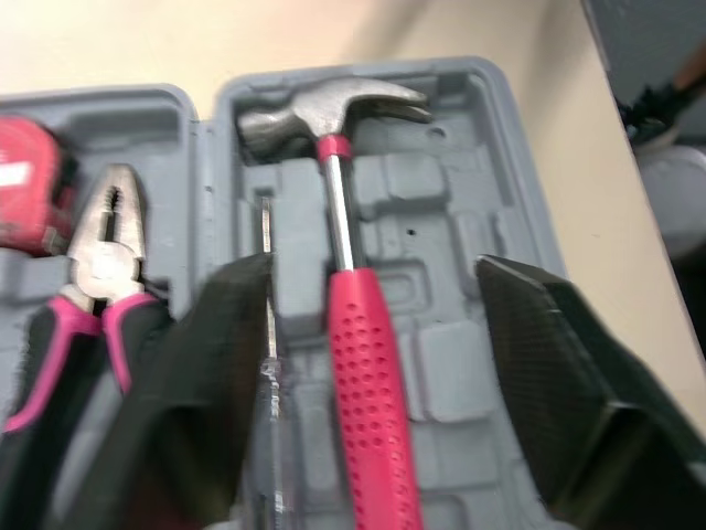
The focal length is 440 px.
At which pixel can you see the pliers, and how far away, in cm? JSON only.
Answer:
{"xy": [104, 243], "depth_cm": 15.0}

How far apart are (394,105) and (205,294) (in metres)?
0.125

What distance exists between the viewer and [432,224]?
6.49 inches

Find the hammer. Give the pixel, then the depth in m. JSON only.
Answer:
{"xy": [368, 377], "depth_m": 0.130}

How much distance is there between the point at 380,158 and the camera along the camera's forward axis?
16.2cm

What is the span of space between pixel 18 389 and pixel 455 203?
0.518ft

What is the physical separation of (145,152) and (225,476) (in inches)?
5.89

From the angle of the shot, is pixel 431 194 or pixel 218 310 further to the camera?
pixel 431 194

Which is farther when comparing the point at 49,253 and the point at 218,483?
the point at 49,253

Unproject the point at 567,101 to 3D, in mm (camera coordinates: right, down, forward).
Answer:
(98, -75, 196)

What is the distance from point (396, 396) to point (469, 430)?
0.093ft

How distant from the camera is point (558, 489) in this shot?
2.61 inches

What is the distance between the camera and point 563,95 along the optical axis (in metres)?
0.198

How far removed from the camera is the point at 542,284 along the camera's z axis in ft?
0.242

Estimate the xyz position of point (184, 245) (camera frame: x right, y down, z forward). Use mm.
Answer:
(-58, -7, 147)

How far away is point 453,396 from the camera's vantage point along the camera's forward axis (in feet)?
0.438

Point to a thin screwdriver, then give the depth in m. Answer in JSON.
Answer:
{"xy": [276, 413], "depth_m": 0.137}

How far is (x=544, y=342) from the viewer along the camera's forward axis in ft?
0.224

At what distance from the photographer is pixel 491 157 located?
17.1 centimetres

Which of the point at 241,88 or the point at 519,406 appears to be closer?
the point at 519,406
